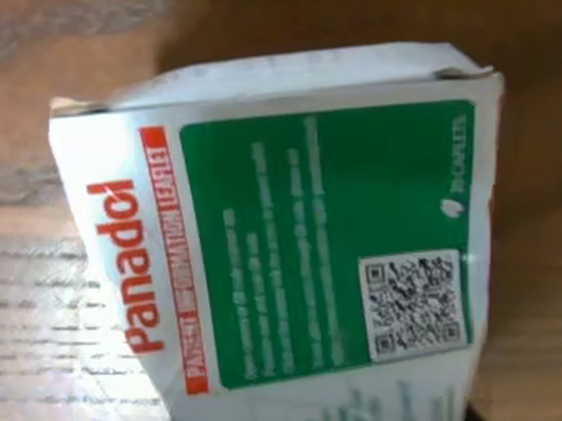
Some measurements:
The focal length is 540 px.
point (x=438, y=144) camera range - 0.06m
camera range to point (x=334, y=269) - 0.07m
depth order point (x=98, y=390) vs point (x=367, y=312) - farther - point (x=98, y=390)
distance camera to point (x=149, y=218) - 0.07m
